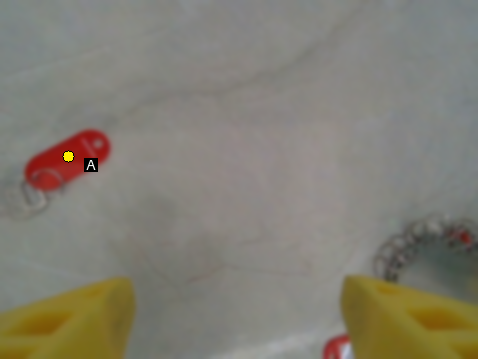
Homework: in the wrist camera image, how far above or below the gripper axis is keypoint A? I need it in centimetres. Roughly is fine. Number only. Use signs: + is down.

-1

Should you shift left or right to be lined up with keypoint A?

left

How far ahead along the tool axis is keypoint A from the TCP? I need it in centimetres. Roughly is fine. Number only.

9

